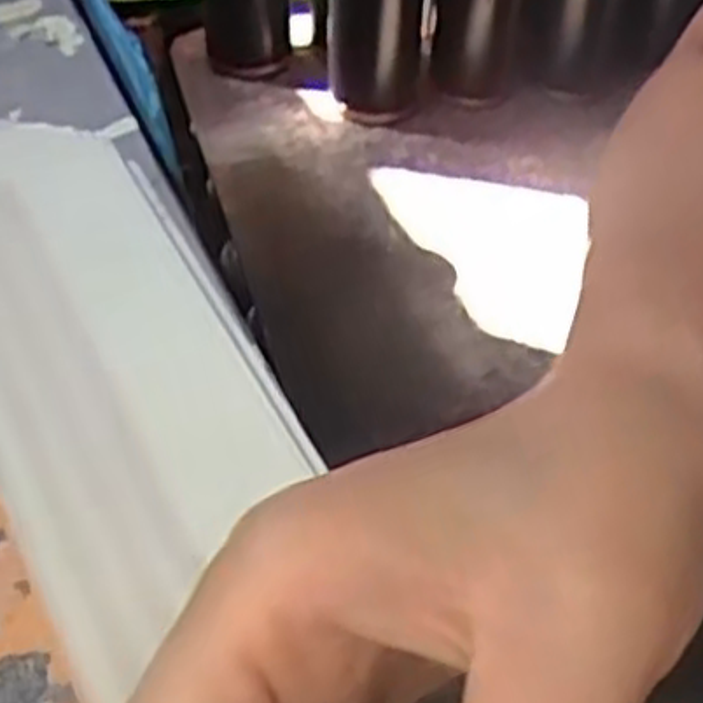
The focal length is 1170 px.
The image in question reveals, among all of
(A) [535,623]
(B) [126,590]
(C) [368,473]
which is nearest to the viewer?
(A) [535,623]

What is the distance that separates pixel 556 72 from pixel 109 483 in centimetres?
90.0

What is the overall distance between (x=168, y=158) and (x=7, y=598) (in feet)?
0.681

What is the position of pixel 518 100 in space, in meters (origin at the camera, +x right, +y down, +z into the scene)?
(0.163, -0.243, 1.144)

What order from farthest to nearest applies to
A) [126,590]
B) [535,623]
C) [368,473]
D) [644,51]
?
[644,51] > [126,590] > [368,473] > [535,623]

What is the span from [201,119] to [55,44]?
0.538 metres

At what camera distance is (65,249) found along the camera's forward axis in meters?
0.397

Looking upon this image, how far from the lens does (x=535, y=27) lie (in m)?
1.100

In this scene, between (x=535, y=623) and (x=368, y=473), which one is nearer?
(x=535, y=623)

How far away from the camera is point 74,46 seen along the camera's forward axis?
0.540m

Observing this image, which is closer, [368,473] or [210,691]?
[210,691]

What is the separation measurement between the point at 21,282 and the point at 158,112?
0.351 feet

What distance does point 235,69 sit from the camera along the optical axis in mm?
1135

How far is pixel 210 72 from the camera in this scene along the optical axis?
1.111 metres

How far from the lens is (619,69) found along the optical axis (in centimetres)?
121.3

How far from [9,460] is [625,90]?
100.8 cm

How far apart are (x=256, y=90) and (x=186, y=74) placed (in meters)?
0.082

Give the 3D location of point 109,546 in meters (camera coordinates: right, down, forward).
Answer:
(-0.070, 0.057, 0.341)

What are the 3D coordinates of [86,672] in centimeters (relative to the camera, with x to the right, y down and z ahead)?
(-7.0, 8.5, 31.1)

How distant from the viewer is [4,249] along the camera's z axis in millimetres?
393

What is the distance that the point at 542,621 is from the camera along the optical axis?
0.506 ft

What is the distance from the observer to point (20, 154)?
0.446 m
